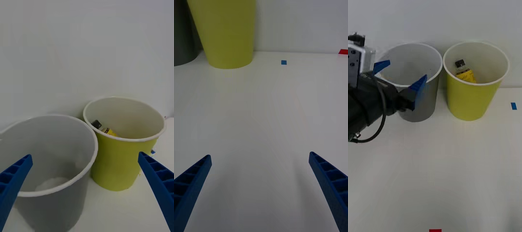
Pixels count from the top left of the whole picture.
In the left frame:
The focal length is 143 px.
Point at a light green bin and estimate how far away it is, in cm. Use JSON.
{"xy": [123, 170], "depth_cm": 36.0}
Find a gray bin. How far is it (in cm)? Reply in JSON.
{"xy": [54, 170], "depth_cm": 44.2}
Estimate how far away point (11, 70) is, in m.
0.285
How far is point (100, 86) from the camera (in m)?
0.426
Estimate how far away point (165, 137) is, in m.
0.647
